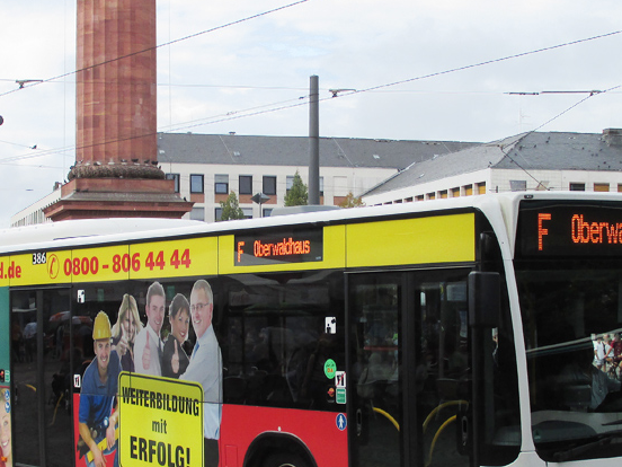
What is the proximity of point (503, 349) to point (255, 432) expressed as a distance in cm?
281

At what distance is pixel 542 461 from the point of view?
8.25m

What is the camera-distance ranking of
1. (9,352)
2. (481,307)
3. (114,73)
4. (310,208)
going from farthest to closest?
(114,73), (9,352), (310,208), (481,307)

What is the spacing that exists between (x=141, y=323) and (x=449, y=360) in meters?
4.17

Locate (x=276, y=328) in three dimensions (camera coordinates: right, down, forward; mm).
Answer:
(-284, 787, 10109)

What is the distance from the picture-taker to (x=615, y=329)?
8.78 metres

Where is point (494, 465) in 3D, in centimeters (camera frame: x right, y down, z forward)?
(122, 155, 821)

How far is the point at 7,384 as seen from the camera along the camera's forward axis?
13.8m

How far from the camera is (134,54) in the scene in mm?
29676

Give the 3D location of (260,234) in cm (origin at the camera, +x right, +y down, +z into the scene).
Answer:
(-43, 1, 1044)

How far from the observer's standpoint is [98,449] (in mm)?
12351

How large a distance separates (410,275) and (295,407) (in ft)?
5.46

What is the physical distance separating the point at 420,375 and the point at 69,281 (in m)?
5.35

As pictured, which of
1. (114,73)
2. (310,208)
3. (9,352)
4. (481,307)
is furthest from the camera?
(114,73)

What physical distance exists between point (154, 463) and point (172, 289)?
169 centimetres

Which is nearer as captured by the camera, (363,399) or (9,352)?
(363,399)

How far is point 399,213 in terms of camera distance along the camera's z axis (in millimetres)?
9086

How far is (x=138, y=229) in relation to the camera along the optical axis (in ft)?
43.2

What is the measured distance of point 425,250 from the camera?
347 inches

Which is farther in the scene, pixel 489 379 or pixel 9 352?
pixel 9 352

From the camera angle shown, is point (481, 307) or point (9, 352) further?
point (9, 352)

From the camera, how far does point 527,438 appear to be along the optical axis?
8233 millimetres

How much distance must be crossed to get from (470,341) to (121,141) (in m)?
22.2
